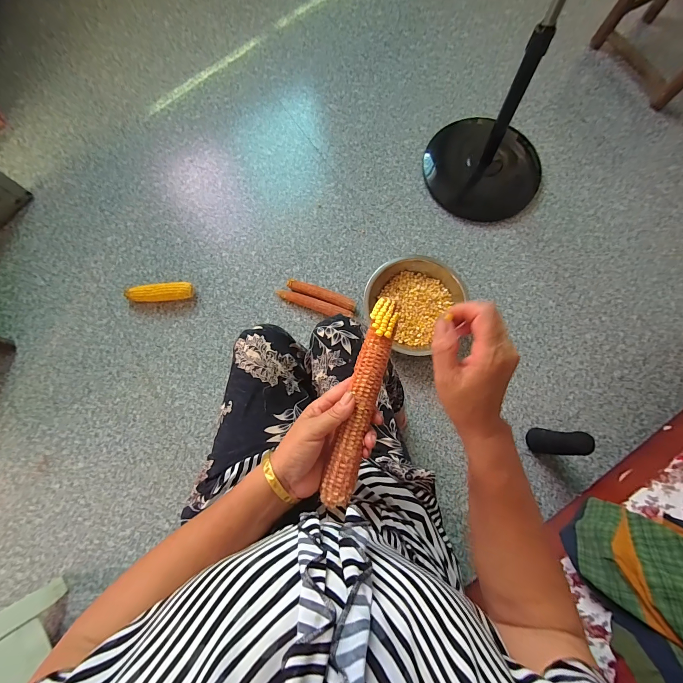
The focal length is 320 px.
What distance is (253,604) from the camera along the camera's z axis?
205mm

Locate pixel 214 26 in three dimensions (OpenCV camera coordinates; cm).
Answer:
(-48.4, -120.1, 123.6)

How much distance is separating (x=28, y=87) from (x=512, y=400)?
6.459 feet

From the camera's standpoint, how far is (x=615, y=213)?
1028mm

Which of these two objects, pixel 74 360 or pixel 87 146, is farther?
pixel 87 146

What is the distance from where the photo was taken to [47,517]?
80.7cm

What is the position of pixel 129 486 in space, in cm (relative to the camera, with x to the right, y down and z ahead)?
(-54.6, 37.4, 83.6)

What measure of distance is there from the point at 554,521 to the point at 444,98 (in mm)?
1310

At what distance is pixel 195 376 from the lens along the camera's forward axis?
0.906 metres

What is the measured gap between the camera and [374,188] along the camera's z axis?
1052 mm

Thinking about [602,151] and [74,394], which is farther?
[602,151]

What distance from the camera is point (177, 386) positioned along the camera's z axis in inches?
35.39

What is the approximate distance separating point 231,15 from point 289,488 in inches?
67.70

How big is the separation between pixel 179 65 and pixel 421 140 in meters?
0.943

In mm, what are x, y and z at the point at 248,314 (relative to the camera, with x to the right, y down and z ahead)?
(-272, -80, 953)

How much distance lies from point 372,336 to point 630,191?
1243 millimetres

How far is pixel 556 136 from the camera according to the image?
110.3 centimetres

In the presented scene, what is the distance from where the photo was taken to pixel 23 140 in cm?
111.2

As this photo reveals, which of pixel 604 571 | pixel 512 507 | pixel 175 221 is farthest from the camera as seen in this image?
pixel 175 221

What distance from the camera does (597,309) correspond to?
0.960 meters

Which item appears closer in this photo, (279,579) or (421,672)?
(421,672)

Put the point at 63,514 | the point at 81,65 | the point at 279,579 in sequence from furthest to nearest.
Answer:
the point at 81,65, the point at 63,514, the point at 279,579

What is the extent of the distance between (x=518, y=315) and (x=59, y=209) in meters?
1.472
